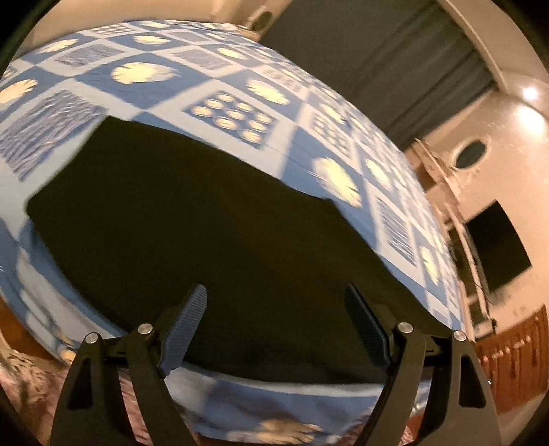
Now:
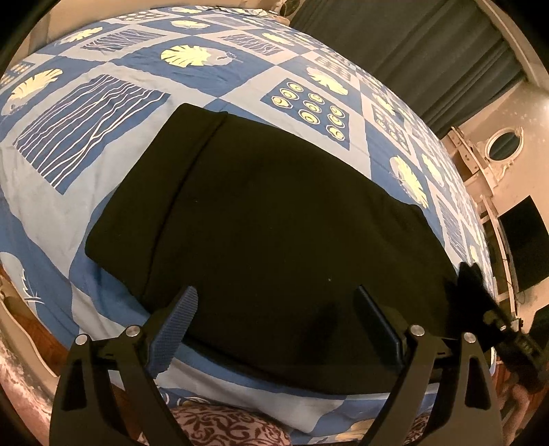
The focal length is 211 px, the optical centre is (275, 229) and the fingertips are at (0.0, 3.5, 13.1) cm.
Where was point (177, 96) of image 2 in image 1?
[113, 110]
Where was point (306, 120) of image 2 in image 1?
[221, 126]
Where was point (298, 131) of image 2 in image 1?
[206, 135]
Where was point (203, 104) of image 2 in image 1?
[130, 115]
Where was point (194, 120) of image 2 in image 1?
[111, 130]
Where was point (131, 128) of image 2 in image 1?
[75, 137]
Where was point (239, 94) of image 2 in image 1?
[164, 105]
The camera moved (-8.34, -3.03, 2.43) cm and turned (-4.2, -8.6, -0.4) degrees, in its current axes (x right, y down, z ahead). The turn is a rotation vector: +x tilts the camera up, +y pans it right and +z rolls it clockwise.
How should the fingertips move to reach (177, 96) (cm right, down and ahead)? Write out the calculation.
Same point in image 1: (113, 110)
Lens distortion: too large to triangulate
Depth by eye ≈ 18.6 cm
Right of the camera ≈ -11.2 cm
Down from the camera ≈ -15.2 cm
From the fingertips = (right, down, depth) − fingertips = (-11.2, -15.2, 18.6) − (0.0, 3.5, 13.1) = (-11.2, -18.7, 5.5) cm
If I closed now, would that point be between the fingertips? no
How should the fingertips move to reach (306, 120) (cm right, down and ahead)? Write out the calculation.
Same point in image 1: (221, 126)
Lens distortion: too large to triangulate
Depth by eye ≈ 26.7 cm
Right of the camera ≈ 4.4 cm
Down from the camera ≈ -15.3 cm
From the fingertips = (right, down, depth) − fingertips = (4.4, -15.3, 26.7) − (0.0, 3.5, 13.1) = (4.4, -18.8, 13.6) cm
If I closed now, would that point be between the fingertips? no
